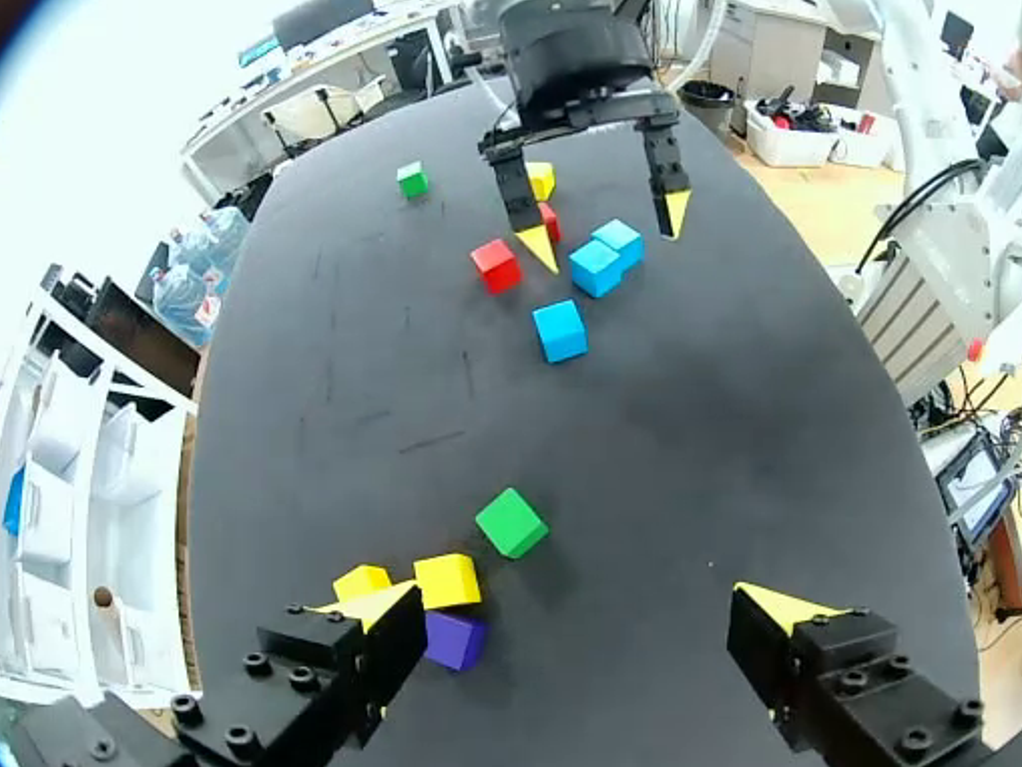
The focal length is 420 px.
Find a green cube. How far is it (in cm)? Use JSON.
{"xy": [511, 525], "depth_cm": 24.6}
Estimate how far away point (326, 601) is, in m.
0.263
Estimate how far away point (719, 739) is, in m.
0.207
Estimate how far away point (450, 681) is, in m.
0.238
